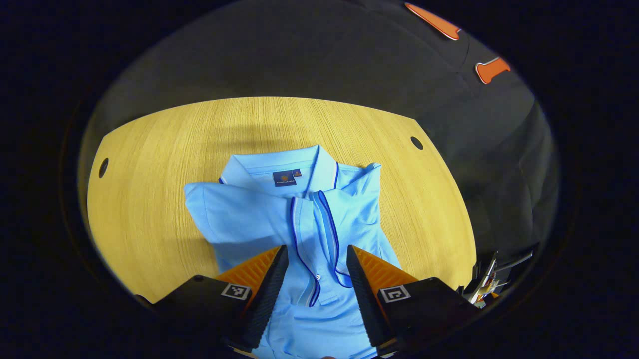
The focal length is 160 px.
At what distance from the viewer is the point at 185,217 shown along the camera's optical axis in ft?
0.492

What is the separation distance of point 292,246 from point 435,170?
44.6cm

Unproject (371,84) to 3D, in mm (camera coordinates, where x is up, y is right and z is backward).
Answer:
(268, 127, -300)

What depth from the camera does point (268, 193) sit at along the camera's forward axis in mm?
207

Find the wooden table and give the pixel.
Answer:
(159, 164)

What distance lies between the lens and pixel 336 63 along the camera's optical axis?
229 millimetres

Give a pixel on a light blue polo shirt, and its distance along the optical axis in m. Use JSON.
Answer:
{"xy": [299, 219], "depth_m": 0.189}

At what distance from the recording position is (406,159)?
1.134ft

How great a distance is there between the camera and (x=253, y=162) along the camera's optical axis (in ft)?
0.712

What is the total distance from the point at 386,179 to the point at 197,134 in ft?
1.201

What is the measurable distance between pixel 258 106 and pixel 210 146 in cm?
14.4

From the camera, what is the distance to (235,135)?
0.238m

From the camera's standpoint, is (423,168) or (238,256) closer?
(238,256)

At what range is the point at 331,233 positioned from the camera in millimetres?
187

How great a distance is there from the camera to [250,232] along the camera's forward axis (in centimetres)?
16.8

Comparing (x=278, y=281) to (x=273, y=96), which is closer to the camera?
(x=278, y=281)

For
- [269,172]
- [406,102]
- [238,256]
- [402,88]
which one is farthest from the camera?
[406,102]

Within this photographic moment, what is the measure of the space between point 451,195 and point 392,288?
460mm

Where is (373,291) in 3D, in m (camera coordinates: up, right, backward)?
(-0.074, 0.033, -0.070)
